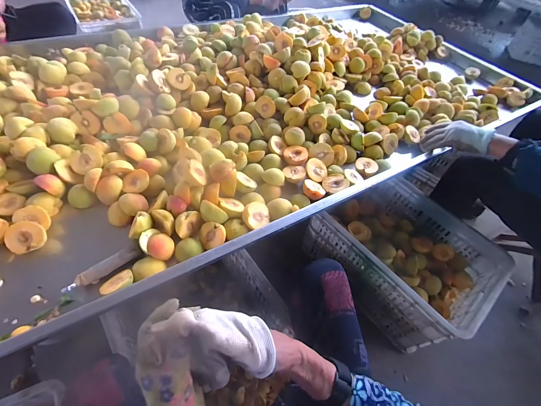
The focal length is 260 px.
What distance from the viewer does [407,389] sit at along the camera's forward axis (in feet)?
2.661

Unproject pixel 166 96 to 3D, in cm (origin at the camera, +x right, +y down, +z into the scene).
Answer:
(-30.1, -30.6, 75.3)

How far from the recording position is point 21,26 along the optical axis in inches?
49.32

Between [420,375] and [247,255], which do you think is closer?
[247,255]

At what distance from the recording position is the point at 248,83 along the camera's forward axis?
0.873 meters

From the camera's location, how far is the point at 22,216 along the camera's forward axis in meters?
0.540

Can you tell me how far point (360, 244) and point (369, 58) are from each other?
790mm

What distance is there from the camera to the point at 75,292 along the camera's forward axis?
1.660 ft

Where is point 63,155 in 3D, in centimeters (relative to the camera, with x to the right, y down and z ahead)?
(-49.6, -11.3, 62.8)

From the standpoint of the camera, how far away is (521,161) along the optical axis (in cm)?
67.2

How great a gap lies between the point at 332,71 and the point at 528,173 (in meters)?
0.691

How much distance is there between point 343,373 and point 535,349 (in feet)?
3.278

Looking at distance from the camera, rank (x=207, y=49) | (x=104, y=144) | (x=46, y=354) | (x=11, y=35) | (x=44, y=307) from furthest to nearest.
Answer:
1. (x=11, y=35)
2. (x=207, y=49)
3. (x=46, y=354)
4. (x=104, y=144)
5. (x=44, y=307)

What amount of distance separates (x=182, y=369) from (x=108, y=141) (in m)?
0.628

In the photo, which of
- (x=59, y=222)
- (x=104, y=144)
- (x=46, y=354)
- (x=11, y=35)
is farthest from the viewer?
(x=11, y=35)

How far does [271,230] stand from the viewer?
1.863 feet

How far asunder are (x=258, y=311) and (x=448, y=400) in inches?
24.80

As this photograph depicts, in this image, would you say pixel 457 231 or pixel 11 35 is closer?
pixel 457 231

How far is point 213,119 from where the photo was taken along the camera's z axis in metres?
0.781

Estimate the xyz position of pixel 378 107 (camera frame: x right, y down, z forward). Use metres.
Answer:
(0.371, -0.328, 0.899)

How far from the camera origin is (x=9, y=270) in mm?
510

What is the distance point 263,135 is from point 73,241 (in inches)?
21.24

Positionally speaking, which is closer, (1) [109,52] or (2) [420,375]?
(2) [420,375]
